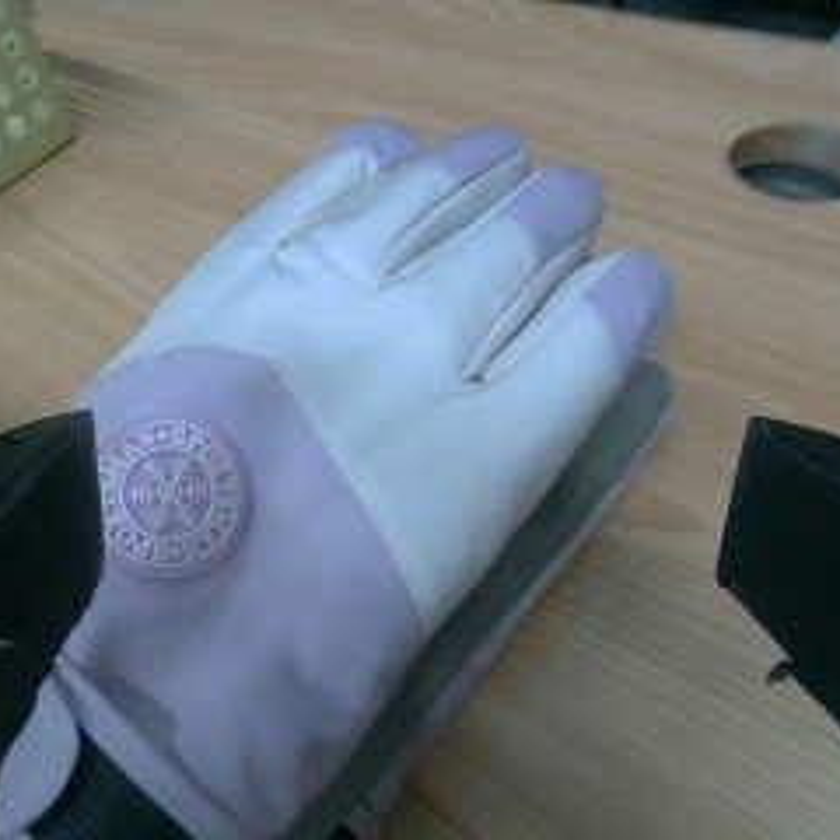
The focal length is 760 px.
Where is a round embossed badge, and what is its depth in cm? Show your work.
Pixel: (173, 481)
Edges: (173, 421), (173, 575)
Span in the image = 575 - 421 = 154 px
Real span ≈ 2.8 cm
Distance = focal length × real span / span in the image = 760 × 2.8 / 154 = 13.8 cm
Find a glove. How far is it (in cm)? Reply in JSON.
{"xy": [355, 393], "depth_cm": 15.0}
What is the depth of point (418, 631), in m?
0.13
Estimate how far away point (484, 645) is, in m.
0.17
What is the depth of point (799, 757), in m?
0.16
